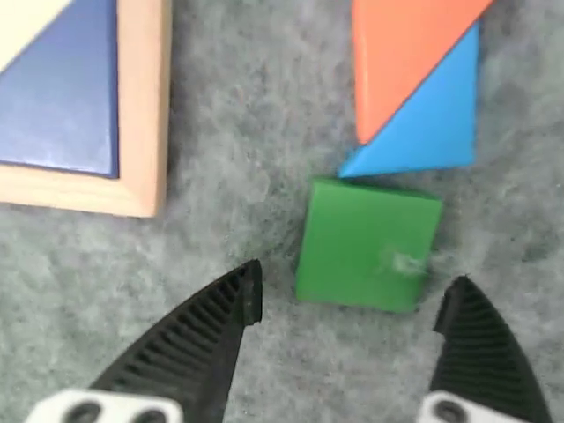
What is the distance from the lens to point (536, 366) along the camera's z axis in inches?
5.36

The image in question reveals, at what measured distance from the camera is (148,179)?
0.336 ft

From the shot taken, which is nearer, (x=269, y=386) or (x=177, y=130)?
(x=177, y=130)

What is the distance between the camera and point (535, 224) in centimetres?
11.9

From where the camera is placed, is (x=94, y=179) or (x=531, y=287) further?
(x=531, y=287)

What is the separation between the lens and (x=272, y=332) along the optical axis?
0.424 feet

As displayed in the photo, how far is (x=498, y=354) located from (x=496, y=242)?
0.139 feet

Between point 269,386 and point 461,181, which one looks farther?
point 269,386

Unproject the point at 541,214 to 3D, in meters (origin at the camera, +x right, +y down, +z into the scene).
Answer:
(0.074, 0.001, 0.118)

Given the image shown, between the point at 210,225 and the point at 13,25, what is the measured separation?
6.7 cm

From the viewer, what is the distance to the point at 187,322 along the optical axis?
0.10 metres

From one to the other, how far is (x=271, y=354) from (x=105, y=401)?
0.07 meters

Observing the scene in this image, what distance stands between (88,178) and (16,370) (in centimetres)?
7.9

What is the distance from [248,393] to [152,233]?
65 mm

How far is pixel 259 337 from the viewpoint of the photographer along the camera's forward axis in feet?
0.42

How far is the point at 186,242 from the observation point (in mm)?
118

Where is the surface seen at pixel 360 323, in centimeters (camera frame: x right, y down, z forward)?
(2.3, 3.6, 12.9)

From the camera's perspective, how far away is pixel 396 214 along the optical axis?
0.11 metres

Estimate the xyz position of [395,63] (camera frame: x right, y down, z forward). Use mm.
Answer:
(25, -35, 95)

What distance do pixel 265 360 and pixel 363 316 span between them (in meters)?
0.04

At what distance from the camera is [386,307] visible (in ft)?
0.39
